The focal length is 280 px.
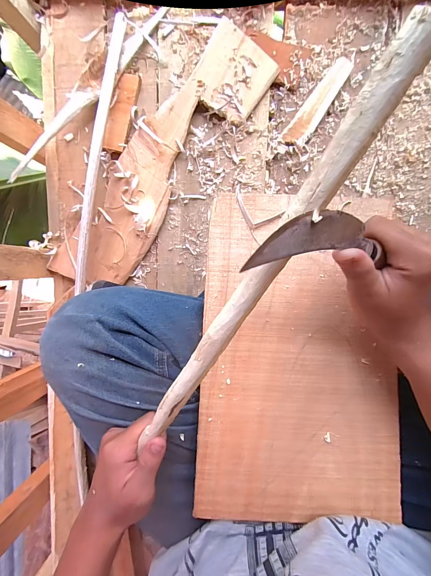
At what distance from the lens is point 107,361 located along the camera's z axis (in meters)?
0.274

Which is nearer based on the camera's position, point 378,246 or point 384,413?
point 378,246

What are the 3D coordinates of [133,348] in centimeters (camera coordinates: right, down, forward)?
(-7.9, 5.8, 27.4)

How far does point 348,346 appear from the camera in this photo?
291 mm

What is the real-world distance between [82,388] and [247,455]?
173mm

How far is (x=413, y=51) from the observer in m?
0.117

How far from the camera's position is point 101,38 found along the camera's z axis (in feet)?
1.475

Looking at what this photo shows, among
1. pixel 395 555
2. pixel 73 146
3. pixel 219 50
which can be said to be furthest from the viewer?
pixel 73 146

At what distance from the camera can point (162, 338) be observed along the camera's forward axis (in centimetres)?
28.5

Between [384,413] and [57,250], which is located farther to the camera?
[57,250]

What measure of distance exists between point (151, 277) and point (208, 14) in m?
0.417

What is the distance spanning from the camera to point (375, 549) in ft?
0.848

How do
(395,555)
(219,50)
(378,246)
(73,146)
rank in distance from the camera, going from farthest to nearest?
(73,146)
(219,50)
(395,555)
(378,246)

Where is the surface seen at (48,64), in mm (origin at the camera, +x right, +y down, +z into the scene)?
(-272, -363, 462)

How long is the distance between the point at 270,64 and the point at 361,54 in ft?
0.465

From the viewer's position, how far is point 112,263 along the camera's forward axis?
18.81 inches

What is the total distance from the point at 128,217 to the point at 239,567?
45.2 centimetres

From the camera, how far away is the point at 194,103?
0.436 m

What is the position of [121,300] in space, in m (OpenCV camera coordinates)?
(-0.100, 0.014, 0.300)

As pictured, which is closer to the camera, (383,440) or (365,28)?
(383,440)

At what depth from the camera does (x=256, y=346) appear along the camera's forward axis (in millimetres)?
289

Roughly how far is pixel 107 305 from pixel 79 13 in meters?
0.492

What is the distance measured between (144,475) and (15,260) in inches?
13.96
